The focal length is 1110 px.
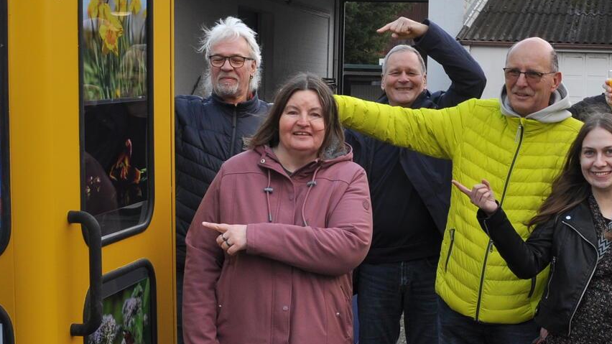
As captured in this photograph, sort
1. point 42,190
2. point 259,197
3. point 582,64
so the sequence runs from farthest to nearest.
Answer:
point 582,64 > point 259,197 > point 42,190

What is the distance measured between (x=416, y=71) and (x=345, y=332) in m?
1.69

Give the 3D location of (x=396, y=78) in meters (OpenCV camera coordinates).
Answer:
(0.40, -0.41, 4.92)

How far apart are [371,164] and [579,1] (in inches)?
541

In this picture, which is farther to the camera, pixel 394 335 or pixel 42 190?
pixel 394 335

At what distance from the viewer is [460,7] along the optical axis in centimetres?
1586

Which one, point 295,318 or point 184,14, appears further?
point 184,14

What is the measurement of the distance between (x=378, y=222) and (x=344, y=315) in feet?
3.90

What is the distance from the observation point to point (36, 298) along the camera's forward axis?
9.87ft

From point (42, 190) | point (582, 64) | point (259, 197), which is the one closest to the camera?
point (42, 190)

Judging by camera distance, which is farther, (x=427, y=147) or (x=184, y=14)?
(x=184, y=14)

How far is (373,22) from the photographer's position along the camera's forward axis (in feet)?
143

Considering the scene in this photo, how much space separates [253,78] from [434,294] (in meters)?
1.20

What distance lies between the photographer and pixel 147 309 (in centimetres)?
365

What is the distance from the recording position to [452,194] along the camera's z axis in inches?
169

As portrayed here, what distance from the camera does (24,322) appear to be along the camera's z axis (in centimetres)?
302

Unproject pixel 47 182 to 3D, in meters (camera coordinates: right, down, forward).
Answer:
(-0.68, 0.03, 2.99)

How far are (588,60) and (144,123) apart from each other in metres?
13.1

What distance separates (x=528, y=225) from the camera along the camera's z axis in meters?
3.87

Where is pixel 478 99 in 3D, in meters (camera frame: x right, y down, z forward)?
(0.69, -0.29, 4.39)

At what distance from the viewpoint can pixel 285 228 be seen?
11.2 feet

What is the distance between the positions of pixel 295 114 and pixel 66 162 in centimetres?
82

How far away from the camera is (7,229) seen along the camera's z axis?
9.91ft
